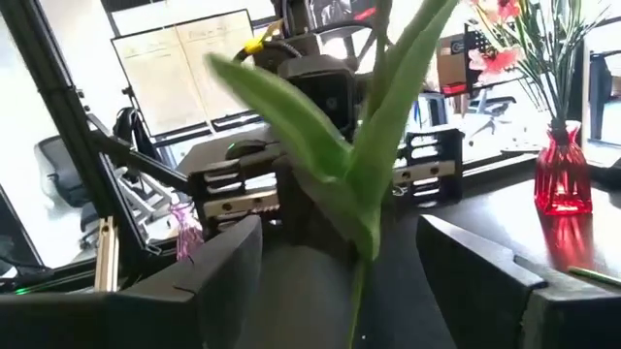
When shrinking the frame from the right edge only, which survives the crop longest, the long leaf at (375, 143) or the vase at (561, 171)?

the long leaf

Sweeping your gaze from the left side of the picture, which of the vase or the long leaf would you notice earlier?

the long leaf

Suppose someone insists the long leaf is not farther from the camera than the vase. Are they wrong or right?

right

Moving the long leaf and the vase only sideways so that one eclipses the other as seen from the camera, which does the eclipsing, the vase or the long leaf?

the long leaf

